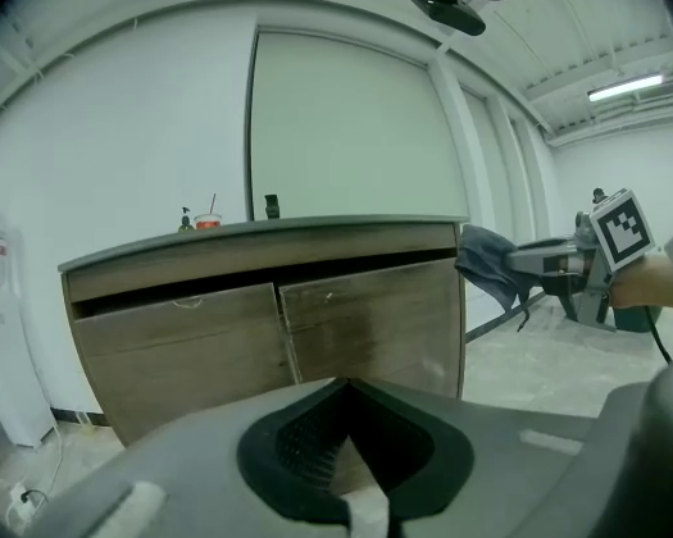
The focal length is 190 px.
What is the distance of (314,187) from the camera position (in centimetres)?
97.2

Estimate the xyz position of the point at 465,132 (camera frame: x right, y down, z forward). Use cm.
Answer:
(99.9, -109.7, 118.0)

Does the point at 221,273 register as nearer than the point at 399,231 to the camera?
Yes

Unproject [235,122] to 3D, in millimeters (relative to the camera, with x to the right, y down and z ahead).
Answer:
(-455, -670, 710)

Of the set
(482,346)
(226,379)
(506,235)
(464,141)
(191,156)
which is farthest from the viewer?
(506,235)

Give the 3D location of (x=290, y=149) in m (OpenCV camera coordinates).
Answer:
(-0.244, -0.637, 0.930)

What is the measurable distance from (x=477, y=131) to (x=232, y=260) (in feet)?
7.80

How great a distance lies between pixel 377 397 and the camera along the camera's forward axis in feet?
0.25

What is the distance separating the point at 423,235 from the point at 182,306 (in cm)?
41.1

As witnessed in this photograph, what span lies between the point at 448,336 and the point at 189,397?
1.584 ft

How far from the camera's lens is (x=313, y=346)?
0.896ft

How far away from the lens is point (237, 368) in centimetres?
24.0

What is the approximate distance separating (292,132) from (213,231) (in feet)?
3.25

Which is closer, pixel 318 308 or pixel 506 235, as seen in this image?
pixel 318 308

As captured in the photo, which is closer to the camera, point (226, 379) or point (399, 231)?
point (226, 379)

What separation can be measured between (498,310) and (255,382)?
169.1cm

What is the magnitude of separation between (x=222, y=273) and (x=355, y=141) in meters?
1.14

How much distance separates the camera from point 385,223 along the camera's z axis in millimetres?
316

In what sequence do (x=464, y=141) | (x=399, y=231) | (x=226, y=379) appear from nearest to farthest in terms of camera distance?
1. (x=226, y=379)
2. (x=399, y=231)
3. (x=464, y=141)

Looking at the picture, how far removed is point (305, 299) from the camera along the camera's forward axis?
0.28 metres

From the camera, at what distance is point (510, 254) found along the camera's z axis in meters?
0.21

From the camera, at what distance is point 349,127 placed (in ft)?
3.38

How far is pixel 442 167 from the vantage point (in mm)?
1259
